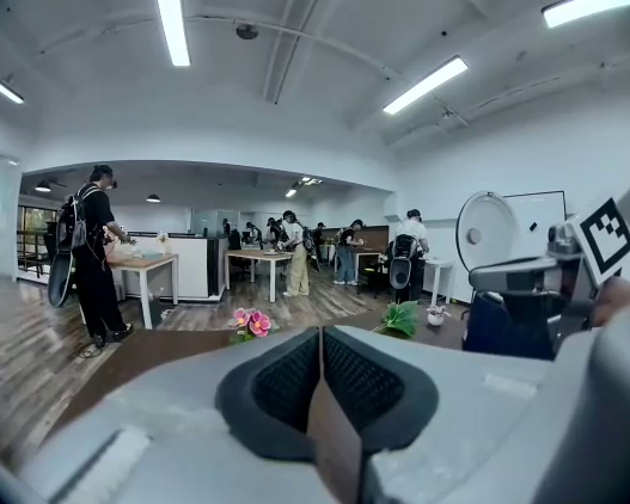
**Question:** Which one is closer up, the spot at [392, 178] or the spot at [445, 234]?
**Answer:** the spot at [445, 234]

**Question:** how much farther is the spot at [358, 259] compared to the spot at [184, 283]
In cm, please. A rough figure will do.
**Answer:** about 188 centimetres

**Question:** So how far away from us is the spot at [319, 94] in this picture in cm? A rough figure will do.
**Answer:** about 232 centimetres

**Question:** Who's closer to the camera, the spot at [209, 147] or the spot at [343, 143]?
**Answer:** the spot at [209, 147]

